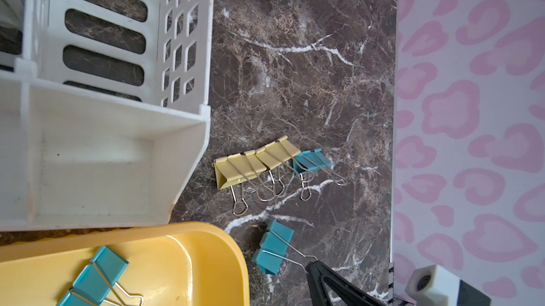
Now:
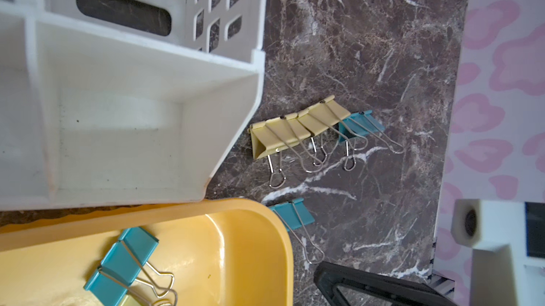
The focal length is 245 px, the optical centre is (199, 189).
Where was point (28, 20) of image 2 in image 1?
[24, 84]
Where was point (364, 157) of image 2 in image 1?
[319, 188]
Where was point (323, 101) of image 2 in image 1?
[277, 141]
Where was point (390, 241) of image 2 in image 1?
[348, 265]
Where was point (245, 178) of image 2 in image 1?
[210, 206]
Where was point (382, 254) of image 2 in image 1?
hidden
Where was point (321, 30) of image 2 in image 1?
[274, 83]
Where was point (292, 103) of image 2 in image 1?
[251, 142]
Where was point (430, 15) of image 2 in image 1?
[365, 72]
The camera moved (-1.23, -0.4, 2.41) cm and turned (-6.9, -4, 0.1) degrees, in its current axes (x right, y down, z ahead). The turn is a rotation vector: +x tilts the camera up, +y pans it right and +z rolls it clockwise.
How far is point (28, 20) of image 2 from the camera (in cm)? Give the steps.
Same point in image 1: (24, 84)
Lens distortion: small, but non-square pixels can throw off triangulation
Estimated depth: about 6.7 cm
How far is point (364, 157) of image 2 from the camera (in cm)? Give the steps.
Same point in image 1: (319, 188)
Lens distortion: small
Without the rotation = (319, 188) rotated by (6.9, 4, -0.1) degrees = (342, 157)
Parallax in x = 342 - 364 = -22 px
Pixels from centre = 342 - 199 = 143 px
Depth = (focal length * move right - pixels from centre * move ahead) / parallax = (245 * (-1.23) - 143 * 2.41) / (-22) = (-301.35 - 344.63) / (-22) = -645.98 / (-22) = 29.4 cm
